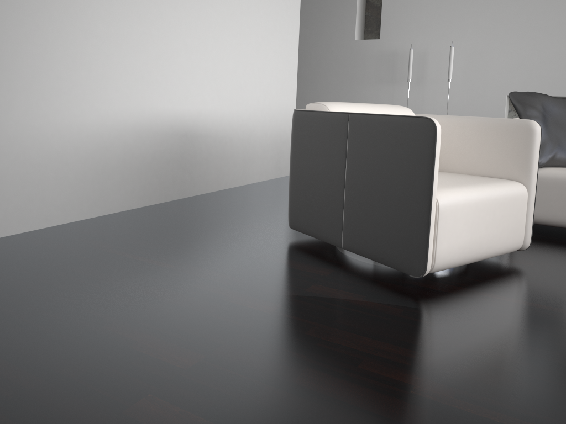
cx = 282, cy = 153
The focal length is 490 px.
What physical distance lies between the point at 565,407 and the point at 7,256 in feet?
6.66

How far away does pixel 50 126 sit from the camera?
248cm

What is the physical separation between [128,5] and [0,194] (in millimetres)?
1267

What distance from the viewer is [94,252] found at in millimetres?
2148

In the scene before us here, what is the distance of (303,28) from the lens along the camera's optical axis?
20.2ft

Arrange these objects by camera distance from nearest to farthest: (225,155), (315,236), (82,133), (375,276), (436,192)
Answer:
(436,192), (375,276), (315,236), (82,133), (225,155)

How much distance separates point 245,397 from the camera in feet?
3.72

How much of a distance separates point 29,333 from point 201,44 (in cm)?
241

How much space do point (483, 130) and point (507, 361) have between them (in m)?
1.28

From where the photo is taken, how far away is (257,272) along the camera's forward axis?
1.97 meters

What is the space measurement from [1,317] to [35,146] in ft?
3.74

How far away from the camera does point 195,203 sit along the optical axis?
3249 mm

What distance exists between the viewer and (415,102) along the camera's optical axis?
217 inches

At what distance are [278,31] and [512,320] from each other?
3254 mm

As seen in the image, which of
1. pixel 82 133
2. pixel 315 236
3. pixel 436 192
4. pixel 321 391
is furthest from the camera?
pixel 82 133

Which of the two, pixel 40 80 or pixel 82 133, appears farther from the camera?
pixel 82 133

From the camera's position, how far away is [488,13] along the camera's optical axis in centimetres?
507

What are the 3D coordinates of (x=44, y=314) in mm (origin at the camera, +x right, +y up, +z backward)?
(-743, -503, -1515)

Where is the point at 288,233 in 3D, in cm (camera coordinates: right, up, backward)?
(3, -43, -258)

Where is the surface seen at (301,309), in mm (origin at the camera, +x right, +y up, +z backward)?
(62, -524, -1631)

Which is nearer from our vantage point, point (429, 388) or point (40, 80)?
point (429, 388)

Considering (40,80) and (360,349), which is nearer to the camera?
(360,349)

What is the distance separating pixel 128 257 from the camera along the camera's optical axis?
2.09 meters
